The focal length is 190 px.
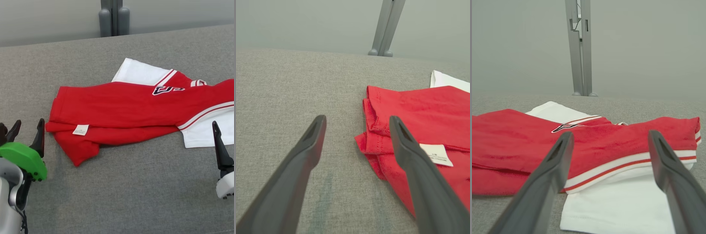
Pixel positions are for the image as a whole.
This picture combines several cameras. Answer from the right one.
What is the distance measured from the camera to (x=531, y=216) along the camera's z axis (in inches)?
2.51

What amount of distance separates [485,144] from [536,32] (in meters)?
0.527

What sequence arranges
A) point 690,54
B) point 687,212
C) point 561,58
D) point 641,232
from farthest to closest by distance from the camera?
point 561,58, point 690,54, point 641,232, point 687,212

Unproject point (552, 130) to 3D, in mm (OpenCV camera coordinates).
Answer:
(-55, 20, 286)

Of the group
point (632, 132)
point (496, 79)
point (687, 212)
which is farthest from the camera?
point (496, 79)

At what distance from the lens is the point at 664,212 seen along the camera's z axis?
0.188m

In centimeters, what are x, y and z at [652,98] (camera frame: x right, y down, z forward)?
(24.6, -7.2, 70.9)

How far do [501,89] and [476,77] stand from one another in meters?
0.110

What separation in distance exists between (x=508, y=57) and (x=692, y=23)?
0.653 m

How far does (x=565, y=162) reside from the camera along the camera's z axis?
3.66 inches

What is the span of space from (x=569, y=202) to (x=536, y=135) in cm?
11.2

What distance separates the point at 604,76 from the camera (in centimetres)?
70.0

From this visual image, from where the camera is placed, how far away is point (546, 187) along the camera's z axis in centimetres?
7.5

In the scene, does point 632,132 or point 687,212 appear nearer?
point 687,212

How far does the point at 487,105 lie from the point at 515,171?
0.783 ft

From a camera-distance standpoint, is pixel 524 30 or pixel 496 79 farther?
pixel 496 79

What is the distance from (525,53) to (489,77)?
0.666 ft

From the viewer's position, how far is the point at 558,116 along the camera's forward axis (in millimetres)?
345

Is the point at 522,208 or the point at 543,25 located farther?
the point at 543,25

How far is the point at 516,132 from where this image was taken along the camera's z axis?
27.4 cm

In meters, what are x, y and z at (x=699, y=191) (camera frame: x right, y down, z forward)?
(0.040, 0.027, 0.064)

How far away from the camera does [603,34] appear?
62.6 centimetres

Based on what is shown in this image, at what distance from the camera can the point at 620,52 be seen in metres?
0.646
